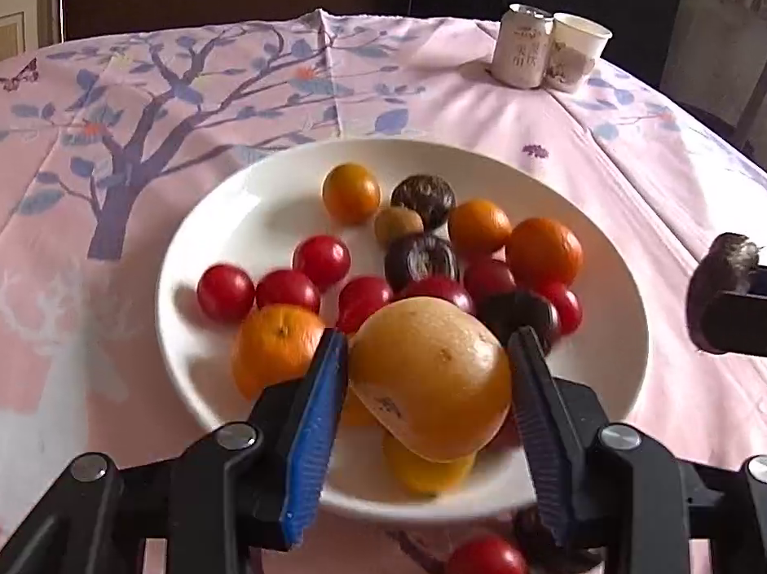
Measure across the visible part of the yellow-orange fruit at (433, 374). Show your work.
True size ~ 3.6 cm
Edges: (383, 425), (483, 326)
Apparent size = sqrt((483 - 383)**2 + (425 - 326)**2) = 141 px
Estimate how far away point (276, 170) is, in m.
0.308
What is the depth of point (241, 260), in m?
0.267
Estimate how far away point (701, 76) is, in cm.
150.1
